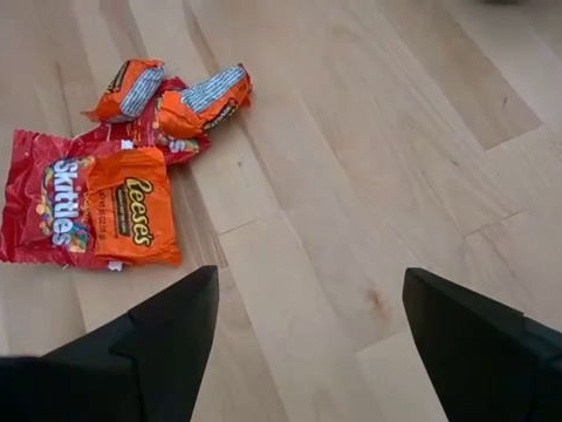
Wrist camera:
Imagine wiping the image blank with a sideways stroke beginning at the right border. Does the orange pack at (x=129, y=199) vanish ahead of the centre point?

No

Which side of the orange pack at (x=129, y=199) is its near side to the gripper, left or right, as the camera sees it?

Right

After spinning the image half a turn, is the red candy pack at (x=46, y=235) on the left-hand side?

No

